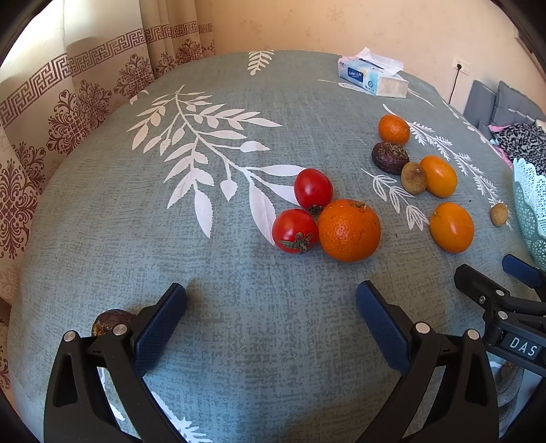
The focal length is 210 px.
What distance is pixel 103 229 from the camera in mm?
137

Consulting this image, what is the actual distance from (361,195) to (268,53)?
475 millimetres

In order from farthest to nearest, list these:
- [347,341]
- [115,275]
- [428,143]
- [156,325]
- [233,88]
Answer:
[233,88] > [428,143] > [115,275] > [347,341] > [156,325]

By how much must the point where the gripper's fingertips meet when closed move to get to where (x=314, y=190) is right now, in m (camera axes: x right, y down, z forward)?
(0.029, -0.057, 0.004)

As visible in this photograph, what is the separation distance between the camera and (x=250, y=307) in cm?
10.7

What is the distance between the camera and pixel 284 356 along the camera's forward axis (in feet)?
0.30

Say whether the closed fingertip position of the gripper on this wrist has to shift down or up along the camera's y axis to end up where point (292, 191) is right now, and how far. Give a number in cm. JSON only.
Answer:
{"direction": "up", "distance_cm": 6.0}

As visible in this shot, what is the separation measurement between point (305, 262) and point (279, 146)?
12.3cm

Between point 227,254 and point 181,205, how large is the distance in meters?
0.06

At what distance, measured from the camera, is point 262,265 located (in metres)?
0.12

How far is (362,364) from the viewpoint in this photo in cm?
8.6

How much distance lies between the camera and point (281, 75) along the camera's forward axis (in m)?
0.33

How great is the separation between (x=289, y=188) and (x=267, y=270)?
70mm

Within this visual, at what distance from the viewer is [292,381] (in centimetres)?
8.4

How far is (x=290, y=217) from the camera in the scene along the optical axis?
12.0 centimetres

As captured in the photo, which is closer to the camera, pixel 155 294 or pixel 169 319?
pixel 169 319

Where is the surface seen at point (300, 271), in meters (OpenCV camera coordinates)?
(0.018, 0.027, 0.120)

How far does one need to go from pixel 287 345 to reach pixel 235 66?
1.668 ft

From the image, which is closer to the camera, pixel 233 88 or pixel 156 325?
pixel 156 325

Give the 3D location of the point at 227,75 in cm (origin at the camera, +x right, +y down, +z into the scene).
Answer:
(-8.8, -30.5, 34.3)

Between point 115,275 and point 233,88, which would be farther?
point 233,88

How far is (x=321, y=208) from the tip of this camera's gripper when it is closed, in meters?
0.06

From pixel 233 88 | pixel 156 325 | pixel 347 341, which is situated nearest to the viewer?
pixel 156 325

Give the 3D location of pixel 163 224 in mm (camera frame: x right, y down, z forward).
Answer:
(-79, -1, 142)

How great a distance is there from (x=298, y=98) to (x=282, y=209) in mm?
209

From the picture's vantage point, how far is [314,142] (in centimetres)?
19.7

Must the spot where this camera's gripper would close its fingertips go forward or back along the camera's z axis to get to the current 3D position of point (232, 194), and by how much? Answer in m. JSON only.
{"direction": "forward", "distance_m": 0.029}
